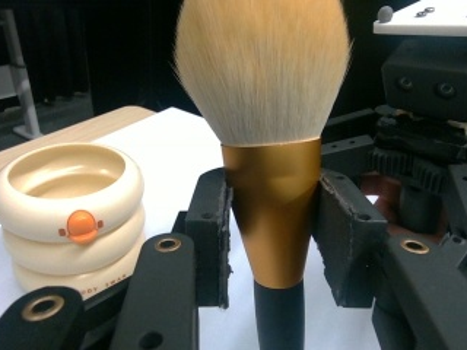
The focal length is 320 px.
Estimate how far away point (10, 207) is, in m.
0.202
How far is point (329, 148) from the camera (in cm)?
17.3
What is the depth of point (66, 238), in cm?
20.7
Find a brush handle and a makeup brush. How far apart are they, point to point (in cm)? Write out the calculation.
Brush handle: at (279, 302), depth ~ 9.7 cm
Makeup brush: at (261, 48), depth ~ 7.0 cm
Gap in the image plane ~ 6.7 cm
Depth gap = 9.7 - 7.0 = 2.7 cm
Straight-line distance = sqrt(gap in the image plane**2 + depth gap**2) = sqrt(6.7**2 + 2.7**2) = 7.2 cm
